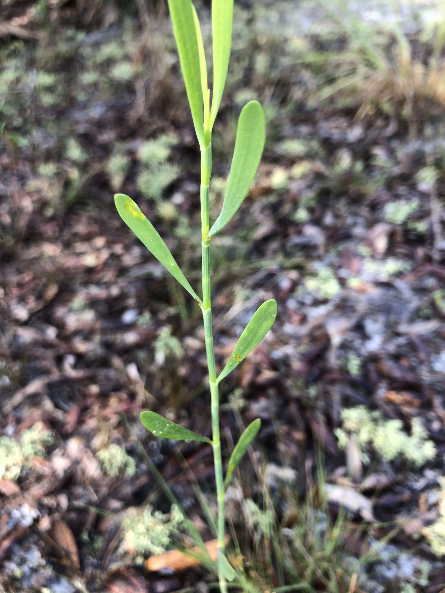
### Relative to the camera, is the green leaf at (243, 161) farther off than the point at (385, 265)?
no

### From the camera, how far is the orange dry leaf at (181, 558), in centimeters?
30.9 centimeters

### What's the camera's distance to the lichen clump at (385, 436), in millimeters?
355 millimeters

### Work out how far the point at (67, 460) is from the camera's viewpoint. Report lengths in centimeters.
35.4 centimeters

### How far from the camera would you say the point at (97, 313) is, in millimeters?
449 millimeters

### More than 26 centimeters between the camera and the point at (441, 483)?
yes

